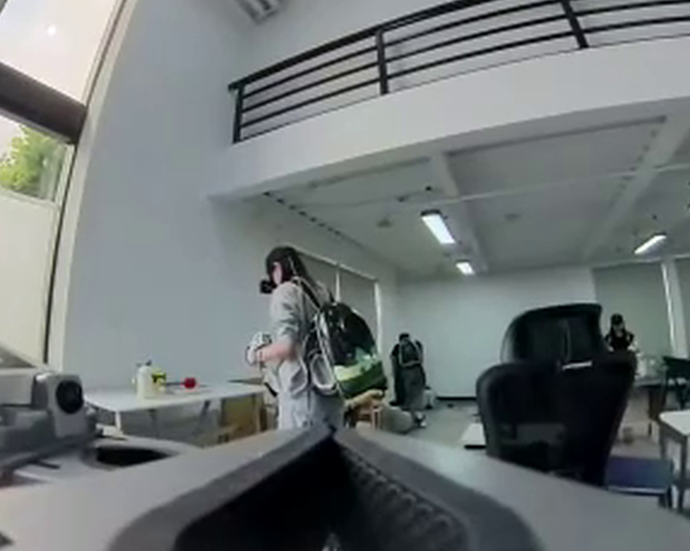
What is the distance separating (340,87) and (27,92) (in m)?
2.284

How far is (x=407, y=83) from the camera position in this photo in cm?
249.9

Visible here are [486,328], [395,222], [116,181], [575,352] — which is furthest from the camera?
[486,328]

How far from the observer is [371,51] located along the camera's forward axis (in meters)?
2.624

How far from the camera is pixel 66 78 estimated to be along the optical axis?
6.619 feet

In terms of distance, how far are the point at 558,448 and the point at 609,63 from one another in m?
2.200

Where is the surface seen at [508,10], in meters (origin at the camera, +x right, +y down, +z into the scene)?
(1.227, -1.961, 2.183)

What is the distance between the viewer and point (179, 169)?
2.653 metres

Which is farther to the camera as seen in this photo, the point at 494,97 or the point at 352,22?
the point at 352,22

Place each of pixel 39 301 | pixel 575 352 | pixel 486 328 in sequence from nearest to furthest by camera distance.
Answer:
pixel 575 352
pixel 39 301
pixel 486 328

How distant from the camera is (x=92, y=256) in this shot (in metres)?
2.010

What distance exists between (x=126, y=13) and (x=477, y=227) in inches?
172.09

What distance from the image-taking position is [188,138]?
2.748 metres

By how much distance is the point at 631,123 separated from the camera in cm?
215.8

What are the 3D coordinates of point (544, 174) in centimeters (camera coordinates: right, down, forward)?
(185.2, -92.1, 303.4)

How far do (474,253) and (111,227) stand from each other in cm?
440.5

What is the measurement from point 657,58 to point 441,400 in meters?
4.954

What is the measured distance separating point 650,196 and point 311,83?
3789 mm

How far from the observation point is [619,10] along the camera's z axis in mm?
1836

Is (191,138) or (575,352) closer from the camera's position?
(575,352)

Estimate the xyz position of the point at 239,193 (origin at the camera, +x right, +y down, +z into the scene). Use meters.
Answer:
(-0.905, -0.693, 2.982)

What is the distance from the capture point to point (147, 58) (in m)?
2.379

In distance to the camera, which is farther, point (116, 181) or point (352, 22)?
point (352, 22)
